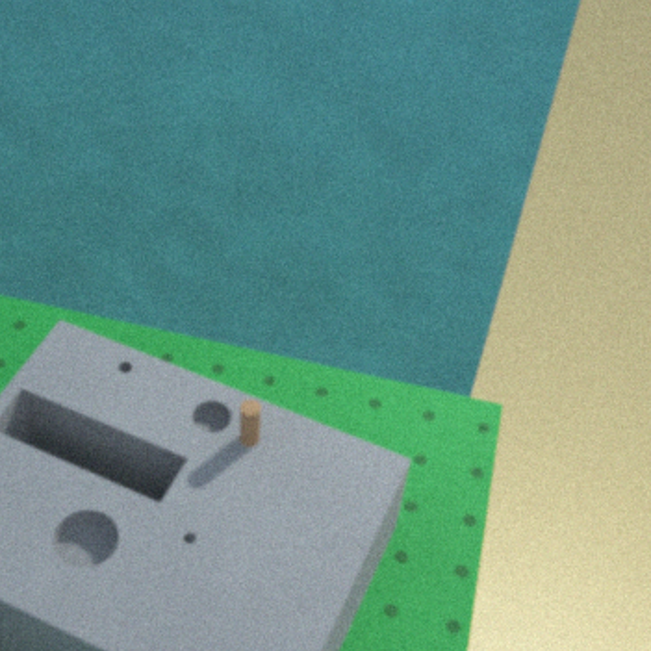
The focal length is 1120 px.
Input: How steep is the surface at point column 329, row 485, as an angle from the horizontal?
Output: 0°.
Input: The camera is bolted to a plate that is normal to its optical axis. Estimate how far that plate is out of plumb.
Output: 48°.
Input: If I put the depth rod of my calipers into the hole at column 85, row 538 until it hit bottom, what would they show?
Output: 1.1 centimeters.
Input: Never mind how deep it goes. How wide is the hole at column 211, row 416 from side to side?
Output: 2.0 centimeters.
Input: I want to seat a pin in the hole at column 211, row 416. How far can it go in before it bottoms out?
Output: 0.9 centimeters.
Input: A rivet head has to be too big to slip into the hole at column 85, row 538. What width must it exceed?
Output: 3.0 centimeters.
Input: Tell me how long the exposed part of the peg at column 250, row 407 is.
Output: 2.5 centimeters.
